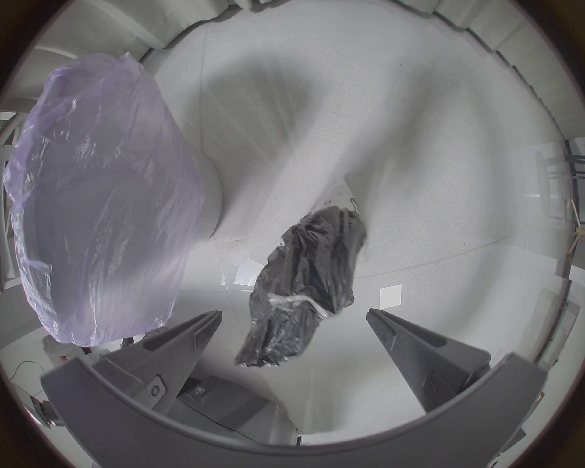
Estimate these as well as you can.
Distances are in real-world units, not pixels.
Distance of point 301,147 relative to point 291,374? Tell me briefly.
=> Approximately 0.435 meters.
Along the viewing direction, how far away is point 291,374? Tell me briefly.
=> 0.271 meters.
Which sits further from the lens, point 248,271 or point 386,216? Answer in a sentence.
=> That's point 248,271.
